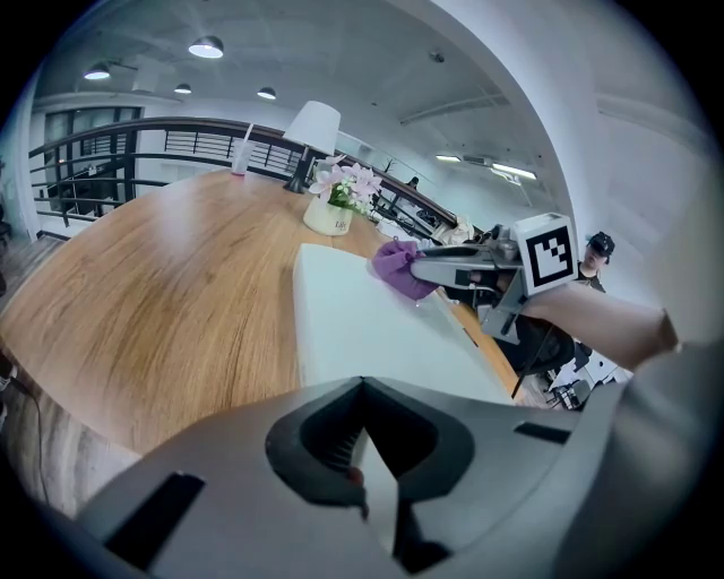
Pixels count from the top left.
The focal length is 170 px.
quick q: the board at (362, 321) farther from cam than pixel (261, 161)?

No.

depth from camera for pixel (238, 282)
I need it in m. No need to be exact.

0.20 m.

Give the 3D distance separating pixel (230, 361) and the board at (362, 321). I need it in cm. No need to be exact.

13 cm.

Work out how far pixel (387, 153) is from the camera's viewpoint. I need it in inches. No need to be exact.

181 in.

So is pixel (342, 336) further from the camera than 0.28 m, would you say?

No.

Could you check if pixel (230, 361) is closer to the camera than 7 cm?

No.

